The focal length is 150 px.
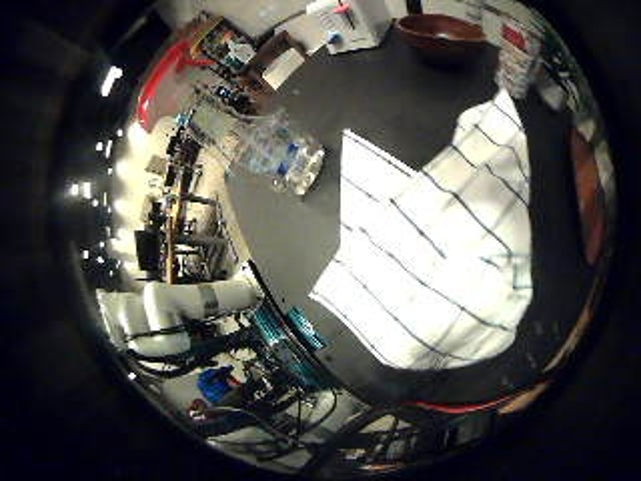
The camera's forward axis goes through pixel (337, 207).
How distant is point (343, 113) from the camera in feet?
0.89

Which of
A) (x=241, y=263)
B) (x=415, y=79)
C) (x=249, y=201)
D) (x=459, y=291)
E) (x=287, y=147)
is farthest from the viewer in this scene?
(x=241, y=263)

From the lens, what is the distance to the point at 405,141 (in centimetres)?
21.1

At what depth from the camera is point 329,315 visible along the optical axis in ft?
0.68

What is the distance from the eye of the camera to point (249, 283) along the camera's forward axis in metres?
0.38

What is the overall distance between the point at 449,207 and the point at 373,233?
0.10 meters

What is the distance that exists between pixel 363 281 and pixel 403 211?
3.97 inches

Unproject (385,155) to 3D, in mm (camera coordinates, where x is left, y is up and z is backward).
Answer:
(-60, 67, -199)

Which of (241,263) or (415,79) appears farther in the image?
(241,263)

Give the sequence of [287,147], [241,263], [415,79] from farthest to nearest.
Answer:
[241,263] > [415,79] > [287,147]

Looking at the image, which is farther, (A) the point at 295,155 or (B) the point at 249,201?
(B) the point at 249,201

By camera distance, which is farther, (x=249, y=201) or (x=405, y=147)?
(x=249, y=201)

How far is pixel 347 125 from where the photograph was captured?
26.2cm

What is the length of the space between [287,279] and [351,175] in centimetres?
21.9

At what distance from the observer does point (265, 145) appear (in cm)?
16.1

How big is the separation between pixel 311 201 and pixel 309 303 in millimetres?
180

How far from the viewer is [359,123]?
25.2 centimetres

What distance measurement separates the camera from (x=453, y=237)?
0.14 meters

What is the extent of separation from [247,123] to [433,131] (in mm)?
256

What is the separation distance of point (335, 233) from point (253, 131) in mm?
179

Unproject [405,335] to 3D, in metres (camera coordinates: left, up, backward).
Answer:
(-0.072, -0.151, -0.127)

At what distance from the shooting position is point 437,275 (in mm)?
136

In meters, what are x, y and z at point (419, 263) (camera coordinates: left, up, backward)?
(-0.086, -0.067, -0.150)
